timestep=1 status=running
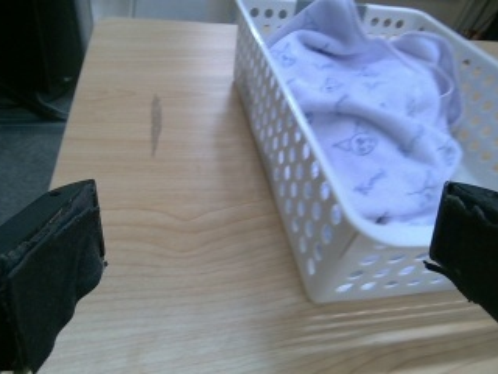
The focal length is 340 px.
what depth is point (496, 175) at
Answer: 0.291m
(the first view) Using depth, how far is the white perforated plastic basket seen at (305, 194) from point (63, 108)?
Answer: 1.302m
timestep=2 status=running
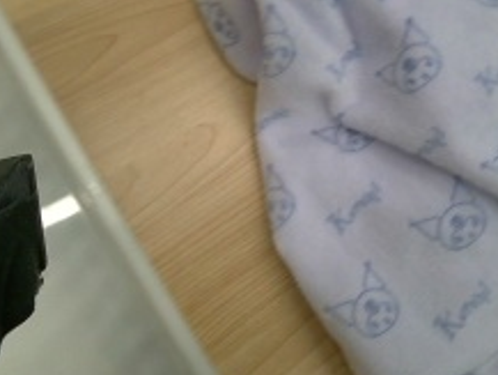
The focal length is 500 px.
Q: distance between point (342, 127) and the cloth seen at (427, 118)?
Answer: 0.041m
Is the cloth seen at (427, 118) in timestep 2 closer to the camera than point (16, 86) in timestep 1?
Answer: Yep
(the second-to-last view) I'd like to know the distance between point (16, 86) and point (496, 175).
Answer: 1.396m
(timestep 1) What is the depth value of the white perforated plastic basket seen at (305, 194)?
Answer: 0.191m
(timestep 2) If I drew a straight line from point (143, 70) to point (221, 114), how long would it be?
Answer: 0.043m
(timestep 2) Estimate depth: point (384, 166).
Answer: 0.216m
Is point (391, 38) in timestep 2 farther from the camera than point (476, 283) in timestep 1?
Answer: Yep
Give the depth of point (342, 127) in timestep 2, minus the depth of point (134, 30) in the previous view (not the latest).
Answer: -0.197m
